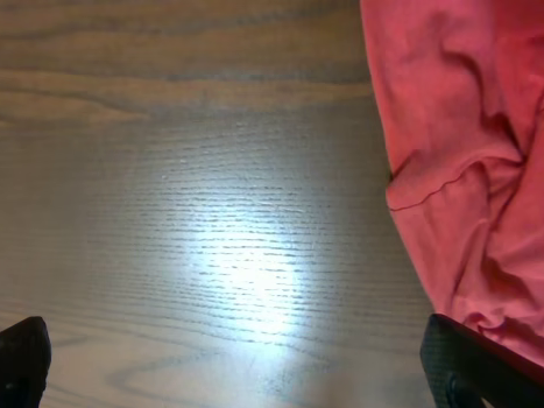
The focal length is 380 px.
Q: How far above or below the gripper's pointing line does the red garment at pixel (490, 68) sit in the in-hand camera?
A: Up by 58 millimetres.
Q: On which side, left or right, of the fingers is the red garment?
A: Right.
Q: How far ahead along the tool axis is the red garment from the TCP?
A: About 116 millimetres.
